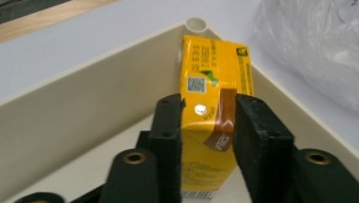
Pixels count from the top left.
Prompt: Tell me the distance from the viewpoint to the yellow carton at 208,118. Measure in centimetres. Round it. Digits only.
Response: 11

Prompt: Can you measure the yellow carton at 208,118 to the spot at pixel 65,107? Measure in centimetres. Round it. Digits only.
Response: 11

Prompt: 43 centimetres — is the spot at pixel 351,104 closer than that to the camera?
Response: yes

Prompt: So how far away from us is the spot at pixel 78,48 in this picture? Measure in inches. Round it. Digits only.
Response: 12

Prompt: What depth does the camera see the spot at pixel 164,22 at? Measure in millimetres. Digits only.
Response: 331

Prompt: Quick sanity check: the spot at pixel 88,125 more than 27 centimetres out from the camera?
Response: no

